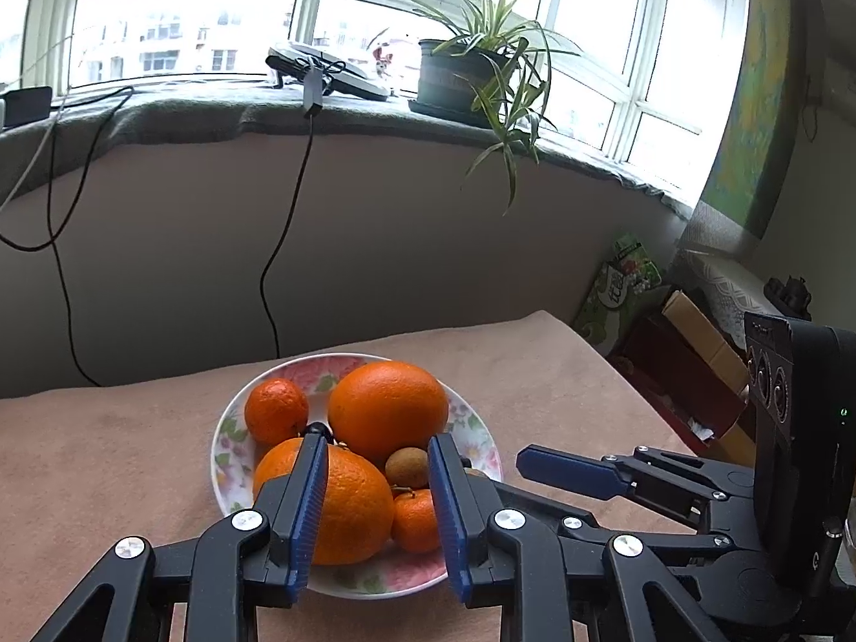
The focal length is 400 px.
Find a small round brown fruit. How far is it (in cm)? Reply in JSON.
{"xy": [409, 465], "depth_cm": 21.3}
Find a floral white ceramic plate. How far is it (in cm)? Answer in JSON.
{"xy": [394, 573], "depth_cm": 18.0}
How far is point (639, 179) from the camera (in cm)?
65.1
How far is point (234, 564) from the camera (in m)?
0.07
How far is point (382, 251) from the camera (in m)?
0.48
